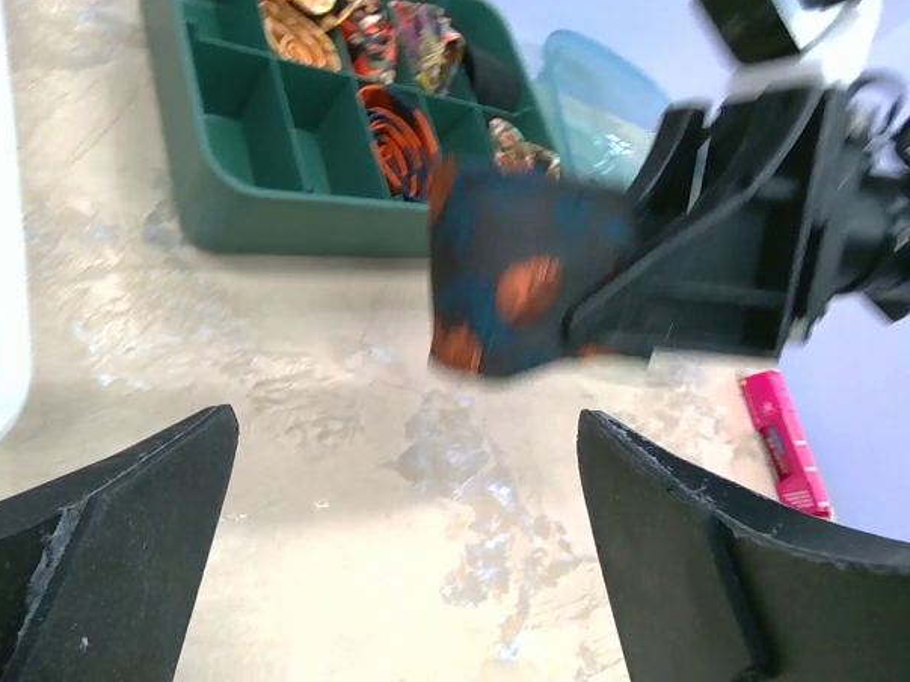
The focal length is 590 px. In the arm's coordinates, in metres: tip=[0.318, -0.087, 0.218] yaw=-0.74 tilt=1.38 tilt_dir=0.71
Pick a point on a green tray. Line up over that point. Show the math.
Green tray: pixel (273, 169)
Where the gripper would land: (196, 537)
Gap right in the image ≈ -0.002 m
Gap up in the image ≈ 0.224 m
Image right, in the arm's axes = (cos(yaw), sin(yaw)) = (cos(-0.74), sin(-0.74)) = (0.738, -0.674)
Image up, in the arm's axes = (-sin(yaw), cos(yaw)) = (0.674, 0.738)
Move = gap right * image right + gap up * image up = -0.002 * (0.738, -0.674) + 0.224 * (0.674, 0.738) = (0.149, 0.167) m
New position = tip + move = (0.318, -0.087) + (0.149, 0.167) = (0.467, 0.080) m
Length of the move = sqrt(0.149^2 + 0.167^2) = 0.224 m
Lined up before the move (within 0.02 m)? 0.224 >= 0.02, so no
